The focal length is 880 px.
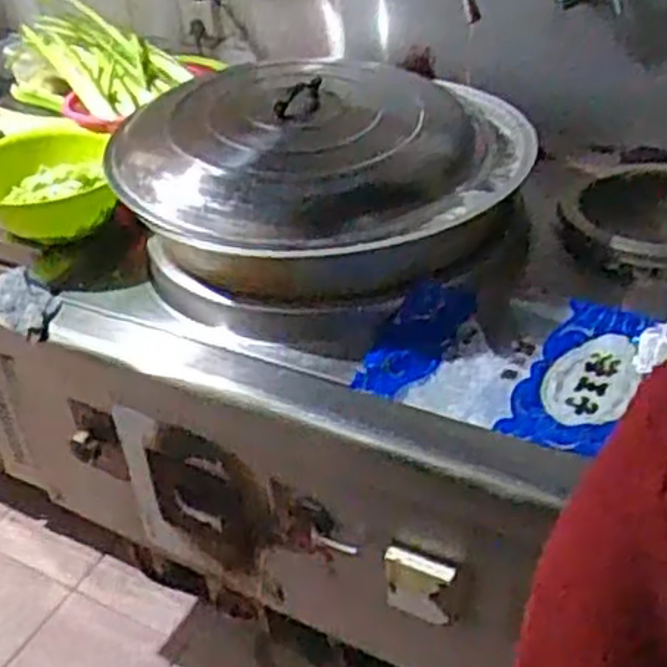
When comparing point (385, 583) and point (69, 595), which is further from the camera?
point (69, 595)

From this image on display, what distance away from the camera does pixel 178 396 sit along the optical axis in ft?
3.999

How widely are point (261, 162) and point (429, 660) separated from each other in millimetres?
747

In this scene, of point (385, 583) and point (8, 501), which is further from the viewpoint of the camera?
point (8, 501)

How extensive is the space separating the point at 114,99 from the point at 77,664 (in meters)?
1.175

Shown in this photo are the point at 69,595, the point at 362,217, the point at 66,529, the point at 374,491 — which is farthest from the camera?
the point at 66,529

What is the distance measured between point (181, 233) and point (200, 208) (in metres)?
0.056

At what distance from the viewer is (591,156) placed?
1.598 m

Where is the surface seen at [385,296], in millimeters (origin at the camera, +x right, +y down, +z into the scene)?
(73, -53, 1267)

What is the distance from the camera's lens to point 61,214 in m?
1.466

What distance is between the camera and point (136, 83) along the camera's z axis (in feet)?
5.971

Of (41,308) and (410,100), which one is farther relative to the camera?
(410,100)

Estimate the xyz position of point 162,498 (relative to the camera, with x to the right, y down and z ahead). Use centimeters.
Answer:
(-27.7, 26.6, 141.7)

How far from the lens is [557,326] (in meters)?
1.252

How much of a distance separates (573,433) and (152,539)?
768mm

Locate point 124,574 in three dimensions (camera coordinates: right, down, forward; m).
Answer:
(-0.467, 0.537, 1.952)

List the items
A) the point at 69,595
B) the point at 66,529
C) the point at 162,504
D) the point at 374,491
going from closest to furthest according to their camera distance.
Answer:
the point at 374,491 → the point at 162,504 → the point at 69,595 → the point at 66,529

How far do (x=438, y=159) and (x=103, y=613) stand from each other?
1197mm

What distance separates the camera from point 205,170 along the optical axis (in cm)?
132.2

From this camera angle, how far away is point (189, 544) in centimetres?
144.5

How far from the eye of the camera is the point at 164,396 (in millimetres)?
1233

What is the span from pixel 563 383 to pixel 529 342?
9.2 cm

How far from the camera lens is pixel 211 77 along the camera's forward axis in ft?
5.441
